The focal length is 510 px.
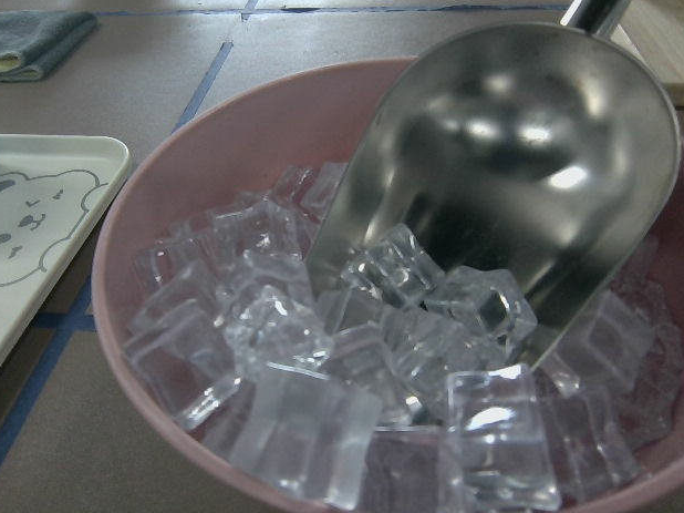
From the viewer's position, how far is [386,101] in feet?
0.725

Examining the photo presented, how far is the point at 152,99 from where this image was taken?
419 mm

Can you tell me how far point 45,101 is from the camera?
42.8 cm

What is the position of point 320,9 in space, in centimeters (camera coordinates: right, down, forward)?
(-2.2, -25.1, 52.5)

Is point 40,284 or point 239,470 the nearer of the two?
point 239,470

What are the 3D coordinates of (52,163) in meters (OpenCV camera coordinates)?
(-0.203, -0.065, 0.361)

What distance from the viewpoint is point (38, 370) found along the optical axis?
9.59 inches

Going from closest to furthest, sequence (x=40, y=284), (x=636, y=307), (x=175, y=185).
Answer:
(x=636, y=307)
(x=175, y=185)
(x=40, y=284)

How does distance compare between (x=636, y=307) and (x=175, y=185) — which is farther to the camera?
(x=175, y=185)

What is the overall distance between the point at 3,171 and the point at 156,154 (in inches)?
8.44

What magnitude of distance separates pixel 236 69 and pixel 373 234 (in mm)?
293

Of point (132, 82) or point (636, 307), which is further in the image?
point (132, 82)

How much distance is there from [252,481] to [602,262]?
0.144m

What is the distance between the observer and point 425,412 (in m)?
0.148

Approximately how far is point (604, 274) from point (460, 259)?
0.051 m

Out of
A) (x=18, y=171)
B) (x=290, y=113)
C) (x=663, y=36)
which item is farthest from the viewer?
(x=663, y=36)

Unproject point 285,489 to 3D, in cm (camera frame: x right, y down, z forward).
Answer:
(-1.3, 5.4, 11.9)

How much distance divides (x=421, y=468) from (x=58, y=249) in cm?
25.5

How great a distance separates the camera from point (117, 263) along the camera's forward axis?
0.178 meters

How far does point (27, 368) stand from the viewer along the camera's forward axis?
24.5cm

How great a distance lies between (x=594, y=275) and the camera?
0.186 meters

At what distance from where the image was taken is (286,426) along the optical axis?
13.3cm

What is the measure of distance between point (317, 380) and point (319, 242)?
7.2cm
